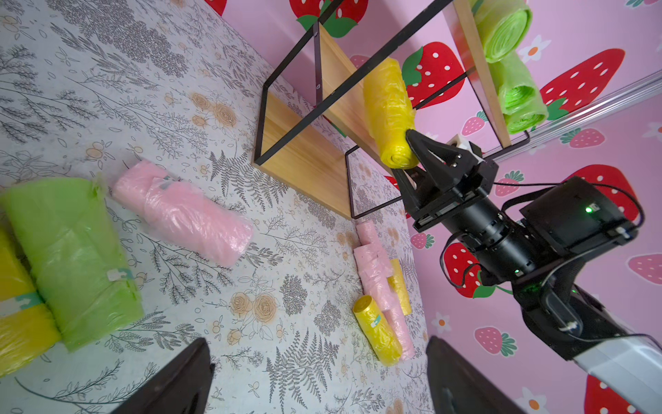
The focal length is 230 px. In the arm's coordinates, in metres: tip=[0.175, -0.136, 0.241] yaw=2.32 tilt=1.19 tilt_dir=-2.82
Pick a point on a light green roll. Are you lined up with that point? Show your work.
Light green roll: at (71, 257)
Spot straight below the gripper: (156, 357)
Offset right in the image ≈ -0.092 m
Offset up in the image ≈ 0.062 m
Image right, in the arm's axes = (cos(yaw), sin(yaw)) = (cos(2.32), sin(2.32)) = (-0.681, 0.732)
Image up, in the arm's axes = (-sin(yaw), cos(yaw)) = (-0.732, -0.681)
Move = offset right * image right + offset up * image up = -0.092 * (-0.681, 0.732) + 0.062 * (-0.732, -0.681) = (0.017, -0.110) m
Goal = tip + move = (0.175, -0.136) + (0.017, -0.110) = (0.192, -0.246) m
Distance to move = sqrt(0.017^2 + (-0.110)^2) = 0.111 m
Lined up (within 0.02 m)? 0.111 >= 0.02, so no
